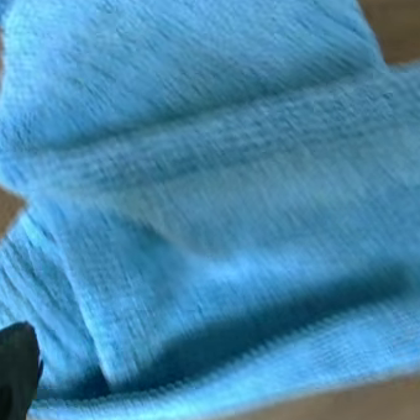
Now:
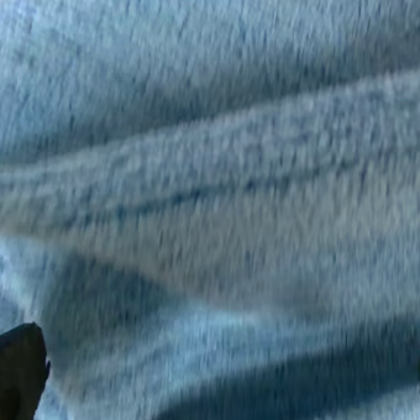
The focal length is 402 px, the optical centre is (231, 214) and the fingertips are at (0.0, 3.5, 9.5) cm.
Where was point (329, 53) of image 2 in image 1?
[278, 75]
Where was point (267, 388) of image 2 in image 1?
[246, 330]
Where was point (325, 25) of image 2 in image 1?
[275, 57]
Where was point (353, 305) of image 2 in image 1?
[308, 260]
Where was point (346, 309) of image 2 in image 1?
[303, 263]
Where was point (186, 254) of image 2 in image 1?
[184, 215]
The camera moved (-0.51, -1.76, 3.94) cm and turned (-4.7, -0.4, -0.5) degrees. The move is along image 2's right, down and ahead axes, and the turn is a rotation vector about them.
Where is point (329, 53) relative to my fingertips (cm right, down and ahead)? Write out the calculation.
Same point in image 1: (278, 75)
Lens distortion: small
Corrected for the turn = (278, 75) rotated by (4.7, 0.4, 0.5) degrees = (284, 37)
Parallax in x = 284 - 329 = -45 px
Pixels from centre = 284 - 231 = 53 px
Depth = (focal length × move right - pixels from centre × move ahead) / parallax = (402 × (-0.51) - 53 × 3.94) / (-45) = (-205.02 - 208.82) / (-45) = -413.84 / (-45) = 9.2 cm
Right of the camera = (x - centre x) × depth / focal length = (329 - 231) × 9.2 / 402 = 2.2 cm
Down from the camera = (y - centre y) × depth / focal length = (53 - 214) × 9.2 / 402 = -3.7 cm
Offset = (right, down, depth) - fingertips = (2.2, -3.7, 9.2) - (0.0, 3.5, 9.5) = (2.2, -7.2, -0.3) cm
Would the fingertips close on that exact spot? no
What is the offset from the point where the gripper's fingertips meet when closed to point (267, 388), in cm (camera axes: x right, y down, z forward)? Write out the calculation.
Same point in image 1: (246, 330)
Lens distortion: small
Corrected for the turn = (246, 330) rotated by (4.7, 0.4, 0.5) degrees = (248, 295)
Parallax in y = 295 - 388 = -93 px
Pixels from centre = 295 - 214 = 81 px
Depth = (focal length × move down - pixels from centre × move ahead) / parallax = (402 × (-1.76) - 81 × 3.94) / (-93) = (-707.52 - 319.14) / (-93) = -1026.66 / (-93) = 11.0 cm
Right of the camera = (x - centre x) × depth / focal length = (267 - 231) × 11.0 / 402 = 1.0 cm
Down from the camera = (y - centre y) × depth / focal length = (388 - 214) × 11.0 / 402 = 4.8 cm
Offset = (right, down, depth) - fingertips = (1.0, 4.8, 11.0) - (0.0, 3.5, 9.5) = (1.0, 1.3, 1.5) cm
Would the fingertips close on that exact spot? no
